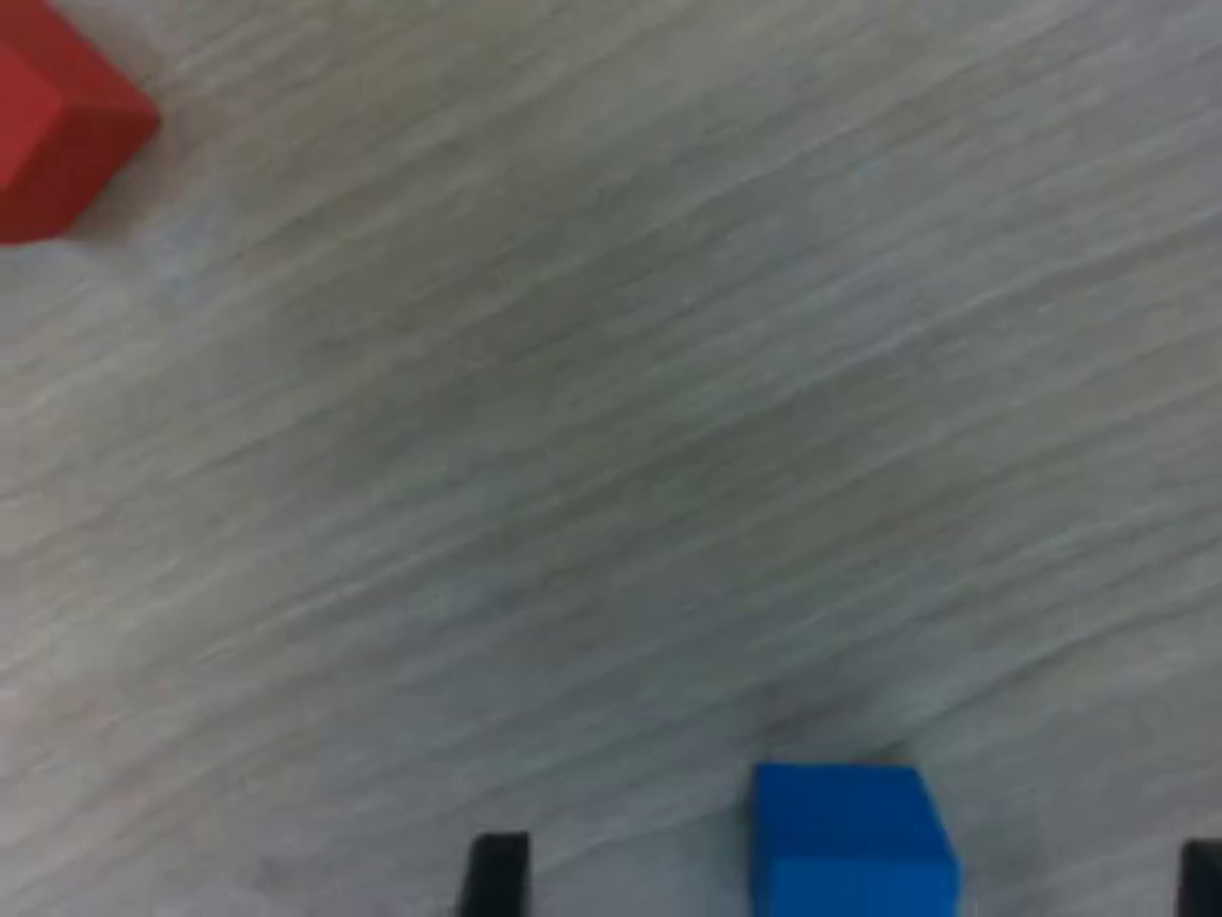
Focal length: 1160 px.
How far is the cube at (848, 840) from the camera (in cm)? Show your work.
True span ≈ 2.7 cm
Edges: (755, 840), (949, 840)
Apparent span = 949 - 755 = 194 px
Distance from the camera = focal length × true span / apparent span = 1160 × 2.7 / 194 = 16.1 cm
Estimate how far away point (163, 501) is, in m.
0.177
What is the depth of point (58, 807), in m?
0.191
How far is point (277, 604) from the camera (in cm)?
18.0
